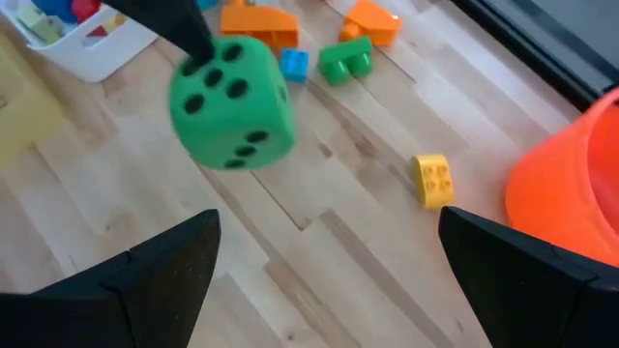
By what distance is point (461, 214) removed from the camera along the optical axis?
3.81 inches

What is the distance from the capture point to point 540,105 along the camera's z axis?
390mm

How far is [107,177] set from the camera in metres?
0.36

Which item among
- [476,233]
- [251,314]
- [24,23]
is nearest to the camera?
[476,233]

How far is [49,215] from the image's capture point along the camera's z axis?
0.35 meters

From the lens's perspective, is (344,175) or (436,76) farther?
(436,76)

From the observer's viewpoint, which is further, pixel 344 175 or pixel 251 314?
pixel 344 175

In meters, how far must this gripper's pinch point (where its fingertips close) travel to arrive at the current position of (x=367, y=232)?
0.25

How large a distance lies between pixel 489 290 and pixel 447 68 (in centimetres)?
38.3

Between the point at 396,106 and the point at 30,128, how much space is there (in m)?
0.42

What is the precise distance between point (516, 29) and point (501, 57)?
3.8cm

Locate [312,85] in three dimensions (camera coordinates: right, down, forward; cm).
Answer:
(0.6, -10.8, 39.6)

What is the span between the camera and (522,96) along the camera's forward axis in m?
0.39

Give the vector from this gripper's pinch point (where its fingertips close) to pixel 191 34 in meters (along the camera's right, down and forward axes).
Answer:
(-0.089, -0.111, 0.102)

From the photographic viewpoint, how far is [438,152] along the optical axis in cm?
37.4

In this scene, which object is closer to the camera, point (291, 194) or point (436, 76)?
point (291, 194)

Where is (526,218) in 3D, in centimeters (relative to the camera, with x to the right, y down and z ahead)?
(22.1, 4.8, 31.5)

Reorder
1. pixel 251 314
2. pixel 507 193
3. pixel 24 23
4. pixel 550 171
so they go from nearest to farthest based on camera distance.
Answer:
pixel 550 171, pixel 251 314, pixel 507 193, pixel 24 23

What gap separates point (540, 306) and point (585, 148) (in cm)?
24.2

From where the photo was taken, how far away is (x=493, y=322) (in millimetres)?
82

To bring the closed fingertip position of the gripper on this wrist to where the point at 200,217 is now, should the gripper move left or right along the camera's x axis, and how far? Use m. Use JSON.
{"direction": "left", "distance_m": 0.044}

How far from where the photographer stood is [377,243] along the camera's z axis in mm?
346

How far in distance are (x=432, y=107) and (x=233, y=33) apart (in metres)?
0.26

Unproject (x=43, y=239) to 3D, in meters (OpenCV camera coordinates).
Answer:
(-0.293, 0.075, 0.344)

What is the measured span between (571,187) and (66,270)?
1.608ft

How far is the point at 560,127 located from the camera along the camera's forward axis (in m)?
0.38

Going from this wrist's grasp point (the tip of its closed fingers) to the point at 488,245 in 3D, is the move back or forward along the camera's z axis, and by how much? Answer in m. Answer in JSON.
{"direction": "back", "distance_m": 0.026}
